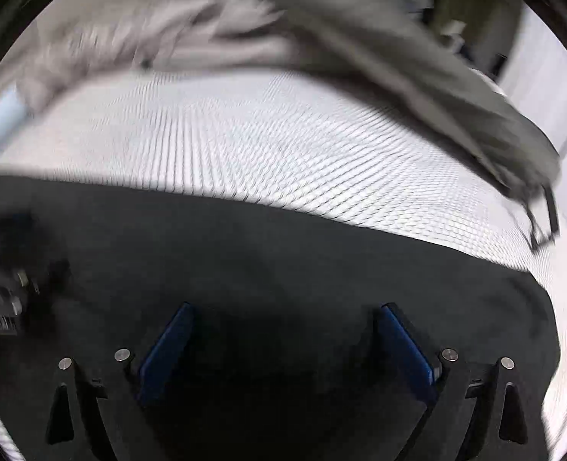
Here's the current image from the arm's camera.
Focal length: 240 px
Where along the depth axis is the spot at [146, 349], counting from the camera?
approx. 2.5 in
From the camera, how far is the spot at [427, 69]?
approx. 11.9 in
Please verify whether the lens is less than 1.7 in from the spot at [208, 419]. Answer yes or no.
no
